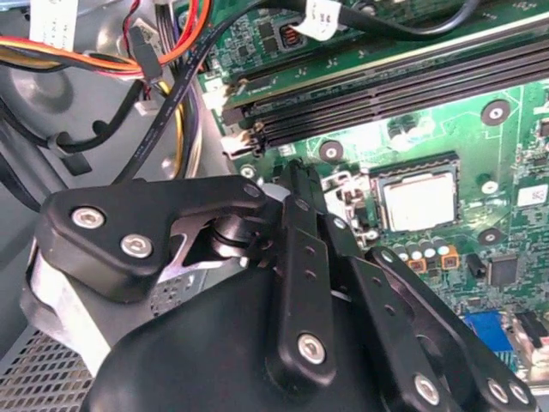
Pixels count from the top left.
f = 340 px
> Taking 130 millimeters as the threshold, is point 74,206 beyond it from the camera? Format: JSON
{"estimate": false}
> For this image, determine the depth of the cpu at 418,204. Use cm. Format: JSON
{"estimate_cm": 17.4}
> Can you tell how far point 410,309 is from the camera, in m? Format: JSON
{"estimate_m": 0.105}
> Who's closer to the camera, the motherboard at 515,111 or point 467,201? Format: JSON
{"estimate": "motherboard at 515,111"}
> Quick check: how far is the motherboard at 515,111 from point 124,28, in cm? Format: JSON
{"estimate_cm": 17.5}
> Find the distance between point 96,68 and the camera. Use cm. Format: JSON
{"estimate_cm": 10.9}
